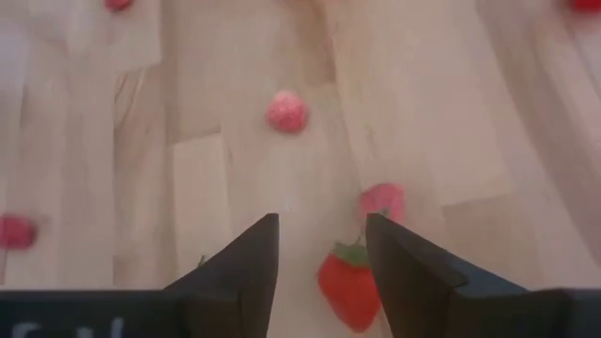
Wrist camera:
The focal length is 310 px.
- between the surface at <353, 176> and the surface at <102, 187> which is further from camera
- The surface at <102, 187>.
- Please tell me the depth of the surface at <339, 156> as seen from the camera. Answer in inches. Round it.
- Roughly 8 inches.
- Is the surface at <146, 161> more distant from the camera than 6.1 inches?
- Yes.
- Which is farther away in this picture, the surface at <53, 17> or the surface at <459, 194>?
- The surface at <53, 17>.
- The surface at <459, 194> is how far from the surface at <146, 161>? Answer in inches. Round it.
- Roughly 9 inches.
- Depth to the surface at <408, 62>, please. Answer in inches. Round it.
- Roughly 9 inches.
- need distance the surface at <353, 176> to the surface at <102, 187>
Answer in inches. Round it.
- Roughly 8 inches.
